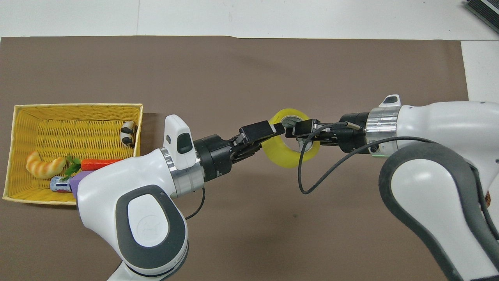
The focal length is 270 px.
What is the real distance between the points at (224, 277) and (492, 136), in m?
0.747
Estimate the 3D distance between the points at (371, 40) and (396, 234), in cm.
65.7
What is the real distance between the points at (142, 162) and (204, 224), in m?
0.491
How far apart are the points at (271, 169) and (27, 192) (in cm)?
75.8
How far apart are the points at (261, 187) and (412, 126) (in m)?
0.533
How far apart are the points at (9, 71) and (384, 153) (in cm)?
117.1
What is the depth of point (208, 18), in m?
0.940
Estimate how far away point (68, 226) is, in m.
0.823
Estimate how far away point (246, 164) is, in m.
0.870
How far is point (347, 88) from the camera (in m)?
0.906
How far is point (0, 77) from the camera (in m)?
0.909
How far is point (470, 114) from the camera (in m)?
0.355
